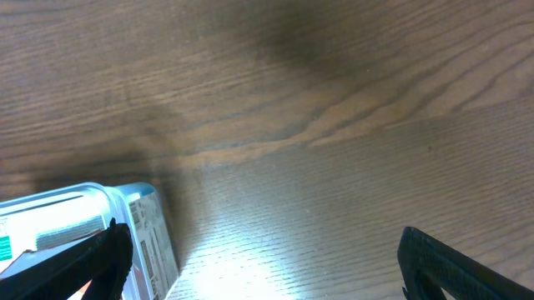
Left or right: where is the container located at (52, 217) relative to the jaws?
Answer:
left
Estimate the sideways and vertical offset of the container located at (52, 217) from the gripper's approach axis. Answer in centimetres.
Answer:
17 left, 7 down
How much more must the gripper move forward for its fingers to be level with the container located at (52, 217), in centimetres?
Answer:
10
